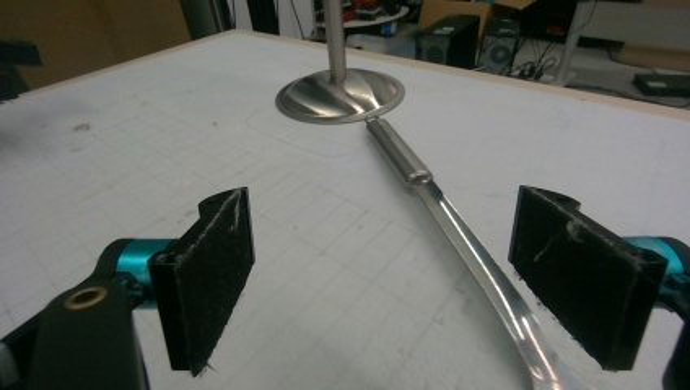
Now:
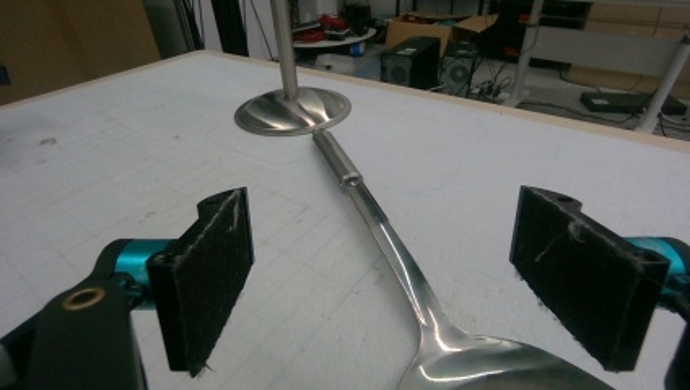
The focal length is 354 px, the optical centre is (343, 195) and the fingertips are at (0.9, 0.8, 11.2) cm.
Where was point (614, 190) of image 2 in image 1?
out of view
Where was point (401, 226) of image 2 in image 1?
[484, 238]
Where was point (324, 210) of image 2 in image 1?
[389, 214]
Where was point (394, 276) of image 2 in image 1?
[487, 303]
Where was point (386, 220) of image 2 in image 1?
[468, 230]
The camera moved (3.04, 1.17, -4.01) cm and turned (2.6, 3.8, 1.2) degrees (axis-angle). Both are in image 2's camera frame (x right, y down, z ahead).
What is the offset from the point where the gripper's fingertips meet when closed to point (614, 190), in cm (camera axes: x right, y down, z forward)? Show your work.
Match in image 1: out of view, so can't triangulate
Estimated depth ≈ 27.7 cm
Right of the camera ≈ 21.4 cm
Down from the camera ≈ -0.4 cm
Offset = (right, down, depth) − fingertips = (21.4, -0.4, 27.7) − (0.9, 0.8, 11.2) = (20.5, -1.2, 16.5) cm
If I closed now, would that point be between the fingertips? no
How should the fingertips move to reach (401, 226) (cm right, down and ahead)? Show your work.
Match in image 1: (484, 238)
Lens distortion: small
Without the rotation = (484, 238) rotated by (-2.6, -3.8, -1.2) degrees = (459, 251)
Shift in x = 459 − 401 = 58 px
Pixels from centre = 459 − 343 = 116 px
Depth = (focal length × move right − pixels from centre × move ahead) / shift = (354 × 3.04 − 116 × (-4.01)) / 58 = (1076.16 − (-465.16)) / 58 = 1541.32 / 58 = 26.6 cm
Right of the camera = (x − centre x) × depth / focal length = (401 − 343) × 26.6 / 354 = 4.4 cm
Down from the camera = (y − centre y) × depth / focal length = (226 − 195) × 26.6 / 354 = 2.3 cm
Offset = (right, down, depth) − fingertips = (4.4, 2.3, 26.6) − (0.9, 0.8, 11.2) = (3.5, 1.5, 15.4) cm
If I closed now, would that point be between the fingertips? no
